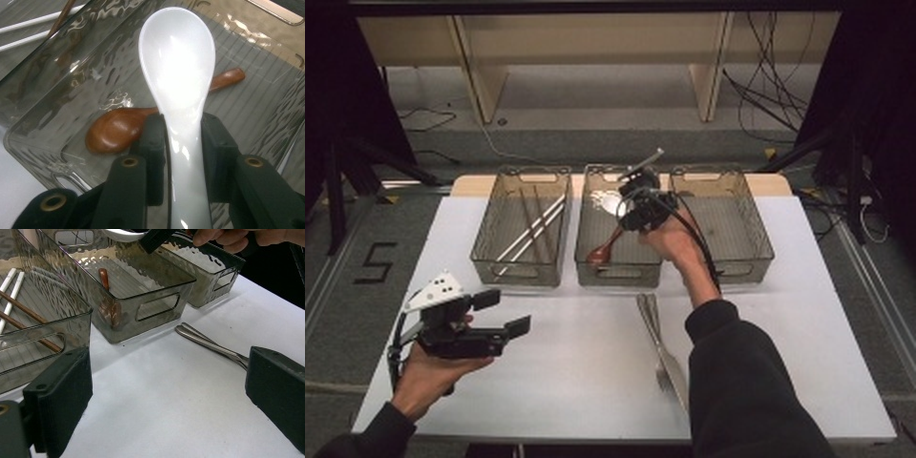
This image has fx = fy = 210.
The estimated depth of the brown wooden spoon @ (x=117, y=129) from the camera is 19.7 cm.
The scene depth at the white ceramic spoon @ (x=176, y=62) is 8.5 cm.
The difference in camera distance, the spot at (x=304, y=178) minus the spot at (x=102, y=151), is -4.0 cm.
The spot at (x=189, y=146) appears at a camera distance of 7.5 cm.
